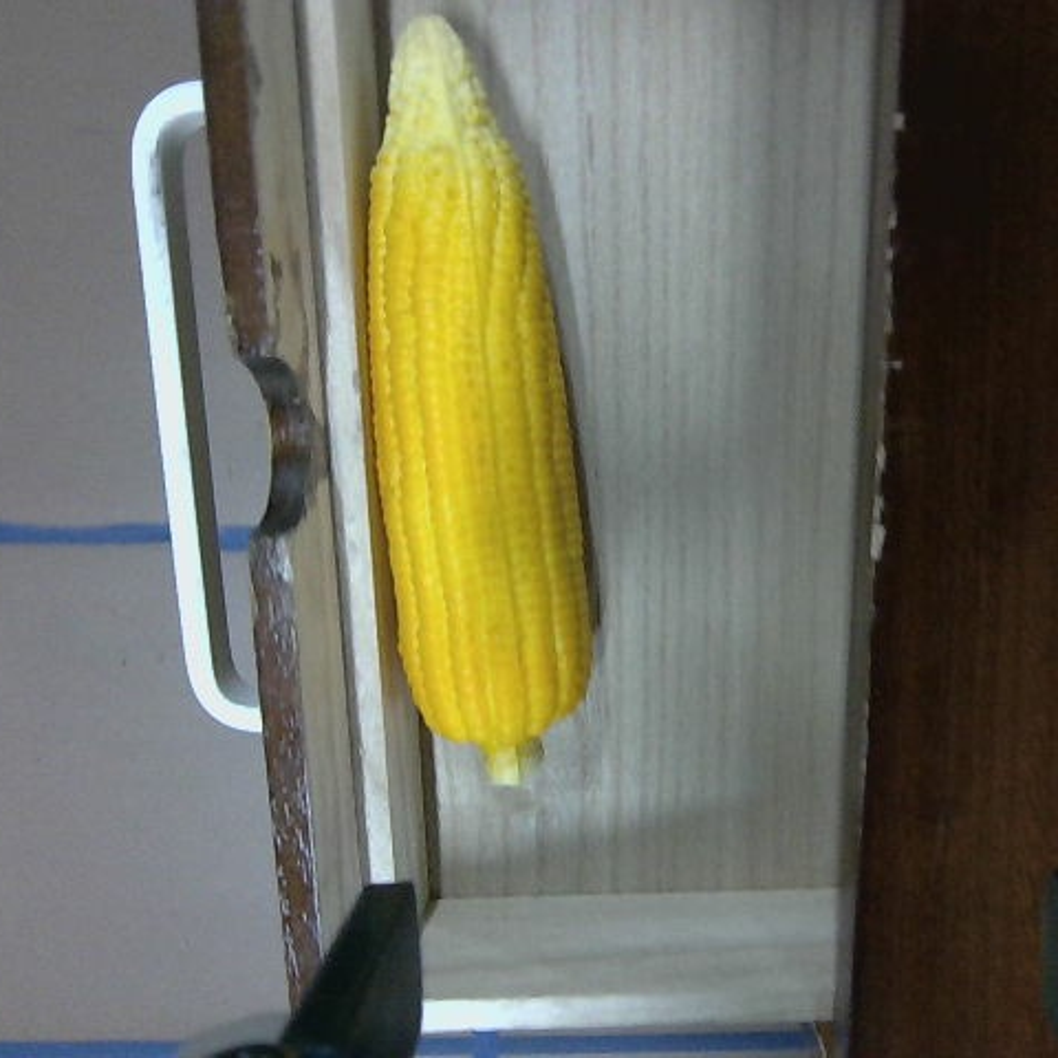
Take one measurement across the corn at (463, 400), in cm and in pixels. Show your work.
Real size ≈ 4.4 cm
Edge pixels: (373, 412), (563, 388)
Apparent size = √((563 − 373)² + (412 − 388)²) = 192 px
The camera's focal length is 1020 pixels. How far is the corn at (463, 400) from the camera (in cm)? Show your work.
Depth = focal length × real size ÷ apparent size = 1020 × 4.4 ÷ 192 = 23.4 cm
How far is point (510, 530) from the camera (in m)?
0.230
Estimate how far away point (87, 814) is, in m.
0.458
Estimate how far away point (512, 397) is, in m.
0.227
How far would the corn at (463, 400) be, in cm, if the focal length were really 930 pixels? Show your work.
Depth = focal length × real size ÷ apparent size = 930 × 4.4 ÷ 192 = 21.3 cm
